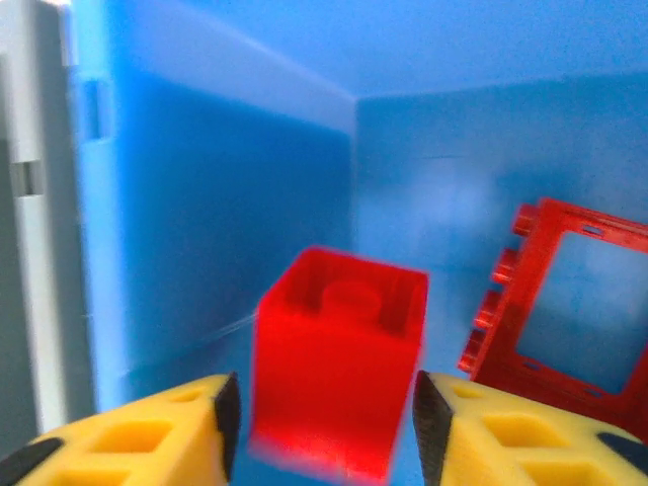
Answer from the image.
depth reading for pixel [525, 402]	7.3 cm
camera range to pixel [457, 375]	15.5 cm
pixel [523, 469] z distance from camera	5.5 cm
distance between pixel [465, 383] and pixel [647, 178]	9.5 cm
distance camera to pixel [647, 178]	12.1 cm
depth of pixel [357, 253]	16.8 cm
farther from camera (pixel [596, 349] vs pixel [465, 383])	pixel [596, 349]
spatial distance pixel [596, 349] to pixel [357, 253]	9.0 cm
